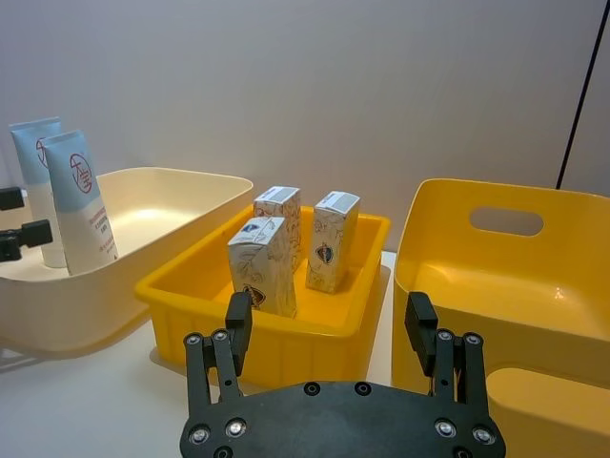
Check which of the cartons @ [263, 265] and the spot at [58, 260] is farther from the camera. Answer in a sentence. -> The more distant is the spot at [58, 260].
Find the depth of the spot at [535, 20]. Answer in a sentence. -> The camera is 38.7 cm from the spot at [535, 20].
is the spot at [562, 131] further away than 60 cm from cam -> no
